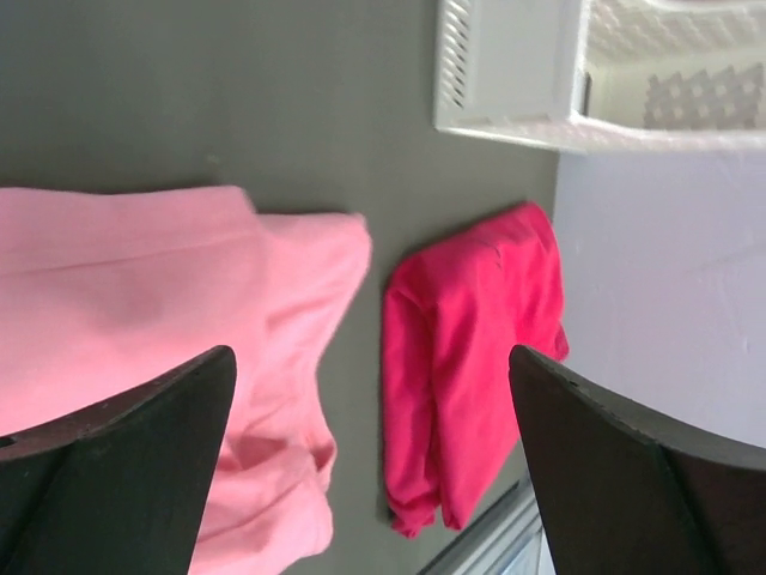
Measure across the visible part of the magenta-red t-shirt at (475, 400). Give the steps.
Real size ≈ 19.8 cm
Endpoints: (470, 226), (478, 501)
Apparent size = √((478 - 470)² + (501 - 226)²) = 275 px
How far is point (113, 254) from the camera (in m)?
0.166
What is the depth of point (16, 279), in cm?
15.0
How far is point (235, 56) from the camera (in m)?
0.196
